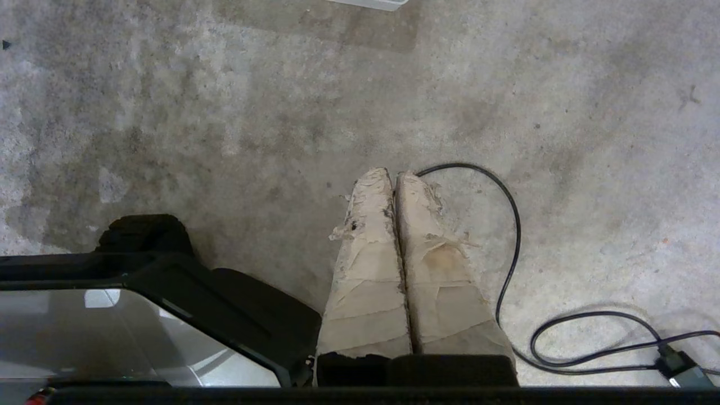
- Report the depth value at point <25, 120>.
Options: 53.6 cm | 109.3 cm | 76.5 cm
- 53.6 cm
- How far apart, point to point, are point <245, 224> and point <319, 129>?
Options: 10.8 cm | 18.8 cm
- 18.8 cm
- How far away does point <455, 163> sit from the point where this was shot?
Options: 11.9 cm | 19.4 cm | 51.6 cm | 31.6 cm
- 51.6 cm
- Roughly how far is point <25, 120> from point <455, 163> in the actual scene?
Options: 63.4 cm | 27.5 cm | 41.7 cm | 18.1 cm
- 63.4 cm
